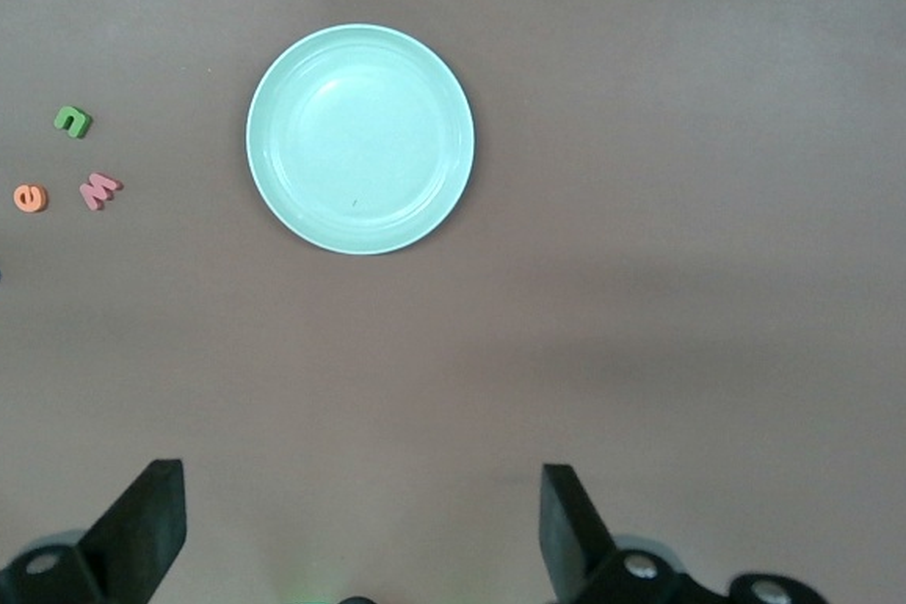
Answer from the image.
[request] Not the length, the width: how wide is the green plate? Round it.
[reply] 20 cm
